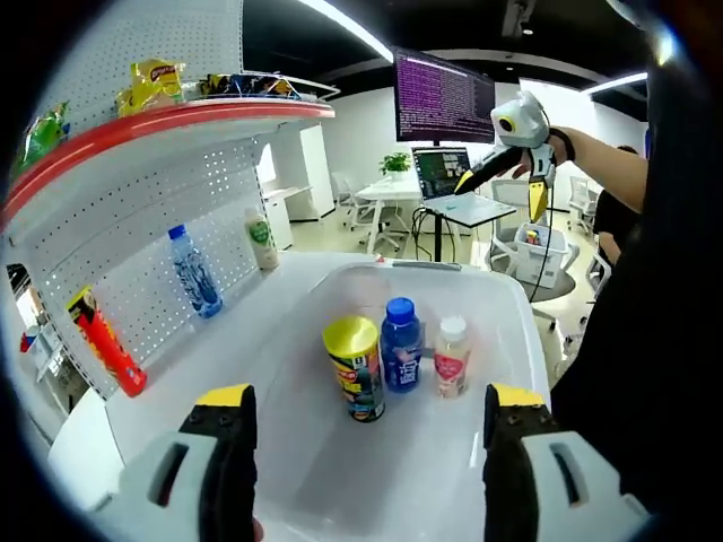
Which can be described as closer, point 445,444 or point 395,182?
point 445,444

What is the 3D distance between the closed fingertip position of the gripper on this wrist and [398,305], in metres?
0.213

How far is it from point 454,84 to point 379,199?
162.1cm

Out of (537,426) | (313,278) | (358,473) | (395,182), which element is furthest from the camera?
(395,182)

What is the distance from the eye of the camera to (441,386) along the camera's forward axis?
0.374 meters

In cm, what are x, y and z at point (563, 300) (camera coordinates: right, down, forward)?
(163.9, 22.3, 151.3)

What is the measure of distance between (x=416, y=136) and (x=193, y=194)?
0.709m

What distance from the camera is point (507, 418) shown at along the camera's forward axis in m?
0.067

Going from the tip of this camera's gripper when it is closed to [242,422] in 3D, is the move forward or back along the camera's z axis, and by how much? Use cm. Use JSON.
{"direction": "back", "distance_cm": 5.8}

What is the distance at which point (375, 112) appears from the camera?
3910 millimetres

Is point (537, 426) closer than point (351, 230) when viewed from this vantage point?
Yes

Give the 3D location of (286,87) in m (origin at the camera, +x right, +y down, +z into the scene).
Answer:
(-0.169, -0.382, 0.352)

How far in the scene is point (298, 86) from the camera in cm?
327.2

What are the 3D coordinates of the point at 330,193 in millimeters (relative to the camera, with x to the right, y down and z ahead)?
(-789, -1642, 4605)

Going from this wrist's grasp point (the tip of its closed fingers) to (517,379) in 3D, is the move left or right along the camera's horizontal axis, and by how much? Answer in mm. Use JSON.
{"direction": "right", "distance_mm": 165}

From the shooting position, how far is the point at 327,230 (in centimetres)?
375.6

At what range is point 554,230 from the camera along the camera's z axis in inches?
44.12

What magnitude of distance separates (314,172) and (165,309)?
4253mm

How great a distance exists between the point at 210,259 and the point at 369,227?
10.369 ft

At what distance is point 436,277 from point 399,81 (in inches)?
26.00

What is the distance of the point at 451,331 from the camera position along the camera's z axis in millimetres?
316

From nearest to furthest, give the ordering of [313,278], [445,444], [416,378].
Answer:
[445,444] → [416,378] → [313,278]

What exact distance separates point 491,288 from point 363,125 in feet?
15.889

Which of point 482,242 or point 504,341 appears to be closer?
point 504,341

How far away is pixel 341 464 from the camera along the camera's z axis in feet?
0.978

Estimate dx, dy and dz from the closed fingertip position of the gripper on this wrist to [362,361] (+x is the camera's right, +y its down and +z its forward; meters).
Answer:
(-0.006, 0.056, 0.154)

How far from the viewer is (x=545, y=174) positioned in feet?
0.725
